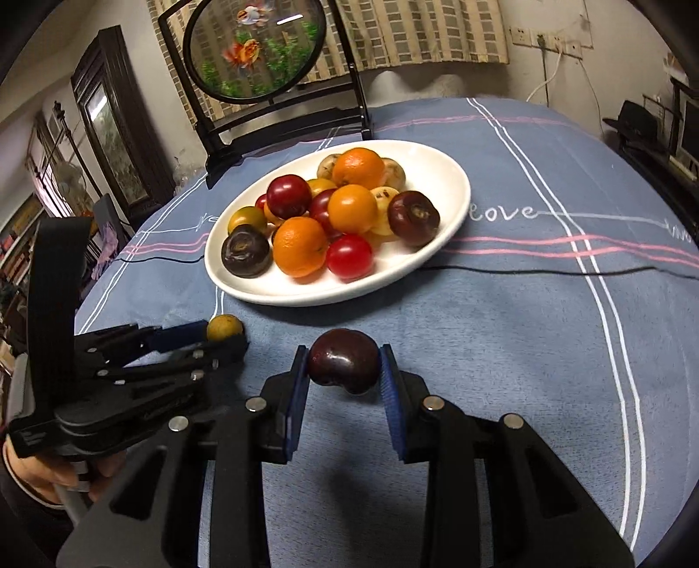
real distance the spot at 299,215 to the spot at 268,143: 376 millimetres
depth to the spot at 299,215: 219 millimetres
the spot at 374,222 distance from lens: 181 millimetres
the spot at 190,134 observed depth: 1152 millimetres
